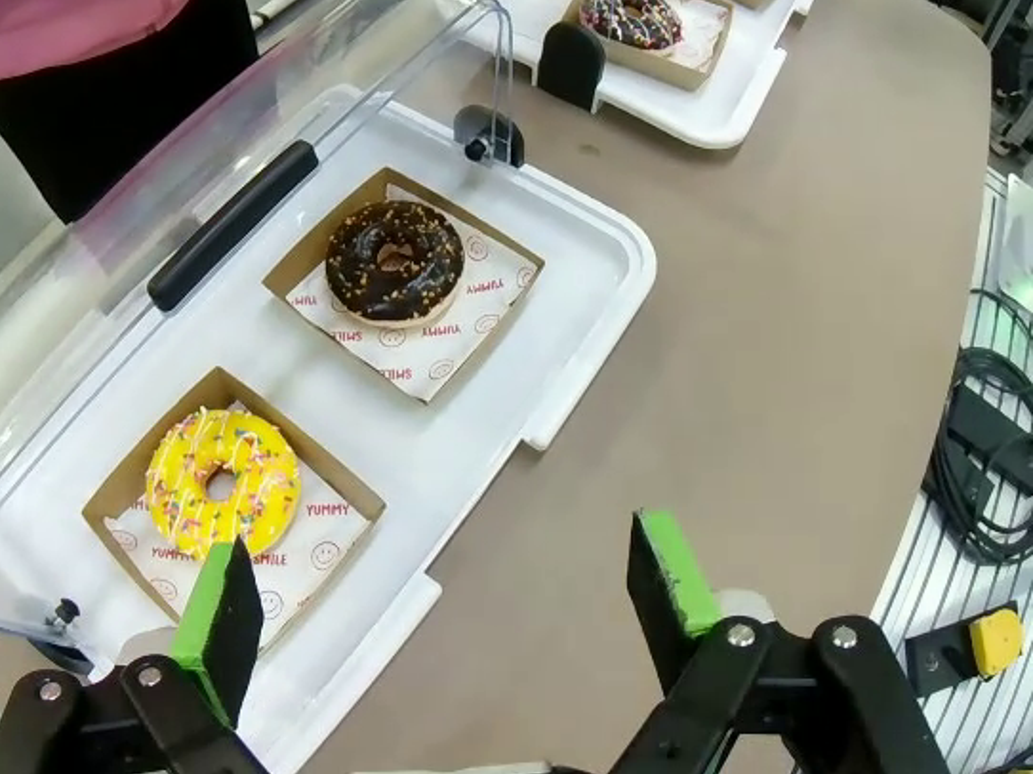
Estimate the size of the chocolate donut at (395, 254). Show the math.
Physical size ≈ 9.2 cm
Edges: (326, 264), (464, 264)
Apparent size = 464 − 326 = 138 px
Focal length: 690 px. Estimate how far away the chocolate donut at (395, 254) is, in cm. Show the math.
Distance from the camera = focal length × physical size ÷ apparent size = 690 × 9.2 ÷ 138 = 46.0 cm
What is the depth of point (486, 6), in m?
0.360
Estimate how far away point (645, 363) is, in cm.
45.0
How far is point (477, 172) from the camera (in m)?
0.516
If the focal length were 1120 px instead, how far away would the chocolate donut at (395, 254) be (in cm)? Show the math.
Distance from the camera = focal length × physical size ÷ apparent size = 1120 × 9.2 ÷ 138 = 74.7 cm
